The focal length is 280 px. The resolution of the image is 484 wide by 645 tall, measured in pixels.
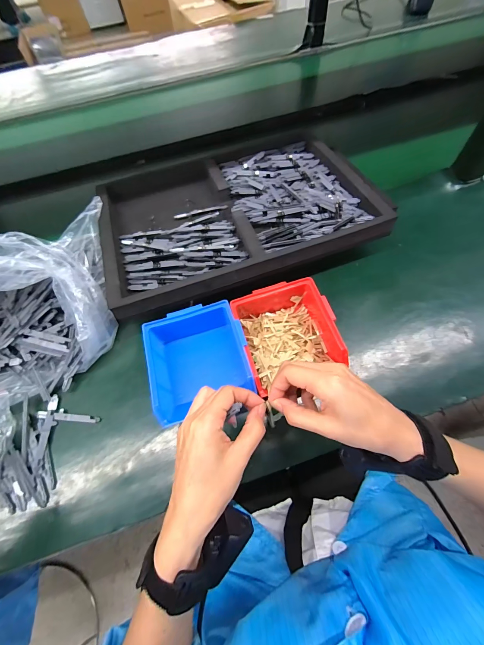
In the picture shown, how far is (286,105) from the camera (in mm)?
1009

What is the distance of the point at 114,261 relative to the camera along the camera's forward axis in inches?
15.84

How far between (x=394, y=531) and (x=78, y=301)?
554 millimetres

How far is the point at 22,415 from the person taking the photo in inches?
14.77

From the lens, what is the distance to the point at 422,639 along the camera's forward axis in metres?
0.199

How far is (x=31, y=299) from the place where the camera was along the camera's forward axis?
0.403 meters

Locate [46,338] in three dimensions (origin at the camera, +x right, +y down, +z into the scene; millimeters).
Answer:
(-286, 23, 404)

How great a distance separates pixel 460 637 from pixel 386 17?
61.15 inches

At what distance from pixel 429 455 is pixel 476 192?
0.529 m

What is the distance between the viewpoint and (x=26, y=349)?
395 mm

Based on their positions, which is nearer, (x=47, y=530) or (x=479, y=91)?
(x=47, y=530)

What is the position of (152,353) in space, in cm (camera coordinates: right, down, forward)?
(-11.6, 4.0, 35.7)

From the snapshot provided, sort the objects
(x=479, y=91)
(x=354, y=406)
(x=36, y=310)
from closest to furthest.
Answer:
(x=354, y=406)
(x=36, y=310)
(x=479, y=91)

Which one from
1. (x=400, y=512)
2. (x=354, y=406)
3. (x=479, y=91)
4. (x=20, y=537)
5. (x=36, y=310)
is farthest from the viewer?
(x=479, y=91)

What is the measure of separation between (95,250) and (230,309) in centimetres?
24.9

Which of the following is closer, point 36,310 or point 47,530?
point 47,530

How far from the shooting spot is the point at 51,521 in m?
0.337

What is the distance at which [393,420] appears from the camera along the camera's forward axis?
9.51 inches

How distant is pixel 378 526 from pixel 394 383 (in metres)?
0.217

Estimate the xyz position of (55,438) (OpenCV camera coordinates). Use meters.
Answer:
(-0.254, 0.158, 0.376)

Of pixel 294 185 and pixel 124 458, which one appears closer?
pixel 124 458

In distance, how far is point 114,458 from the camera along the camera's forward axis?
1.173 feet

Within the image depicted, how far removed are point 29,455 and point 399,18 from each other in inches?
64.42
